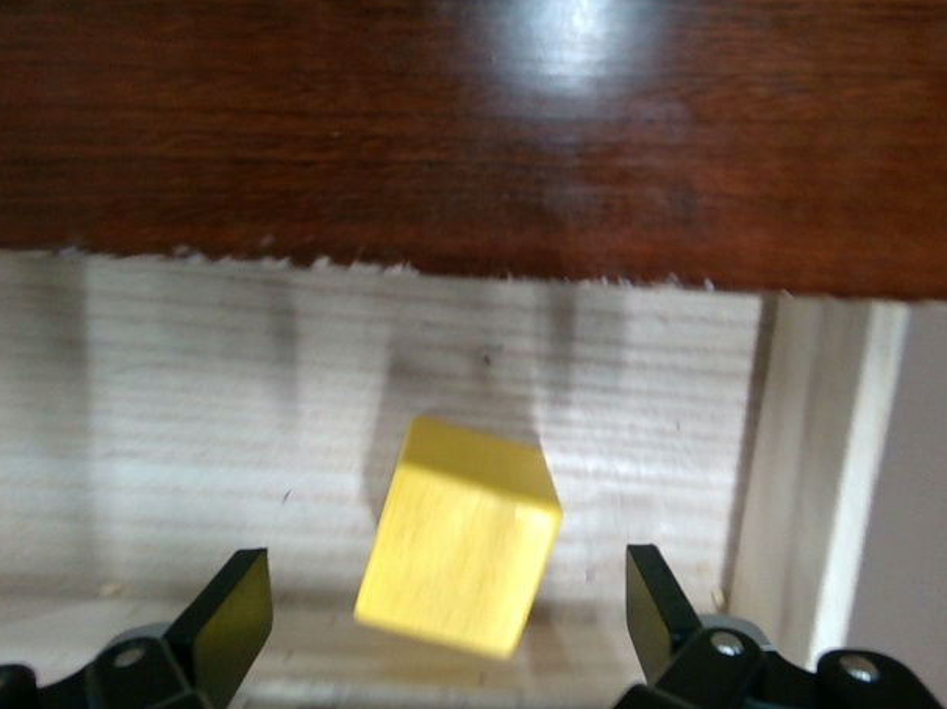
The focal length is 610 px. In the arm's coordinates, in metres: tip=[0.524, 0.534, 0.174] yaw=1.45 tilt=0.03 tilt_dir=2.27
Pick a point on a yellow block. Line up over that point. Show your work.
Yellow block: at (461, 530)
Spot straight below the gripper: (449, 543)
Error right in the image ~ 0.003 m
Error up in the image ~ 0.003 m
Image right, in the arm's axes = (cos(yaw), sin(yaw)) = (cos(1.45), sin(1.45)) = (0.121, 0.993)
Image up, in the arm's axes = (-sin(yaw), cos(yaw)) = (-0.993, 0.121)
Move = error right * image right + error up * image up = 0.003 * (0.121, 0.993) + 0.003 * (-0.993, 0.121) = (-0.003, 0.003) m
New position = tip + move = (0.524, 0.534) + (-0.003, 0.003) = (0.521, 0.537) m
Distance to move = sqrt((-0.003)**2 + 0.003**2) = 0.004 m
Lined up to begin with (within 0.02 m)? 0.004 < 0.02, so yes
